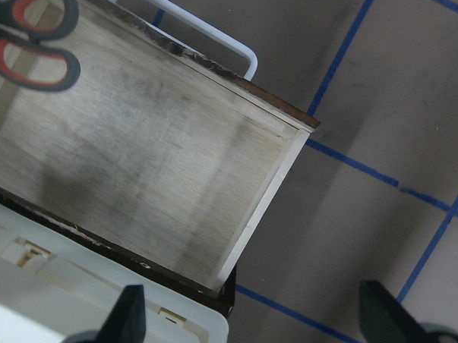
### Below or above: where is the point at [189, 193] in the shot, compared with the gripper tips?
above

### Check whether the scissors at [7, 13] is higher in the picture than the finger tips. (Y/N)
Y

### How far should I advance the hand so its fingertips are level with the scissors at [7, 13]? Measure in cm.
around 13.4cm

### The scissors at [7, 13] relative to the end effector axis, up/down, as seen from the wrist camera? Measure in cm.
up by 16.3cm

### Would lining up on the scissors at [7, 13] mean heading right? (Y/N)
N

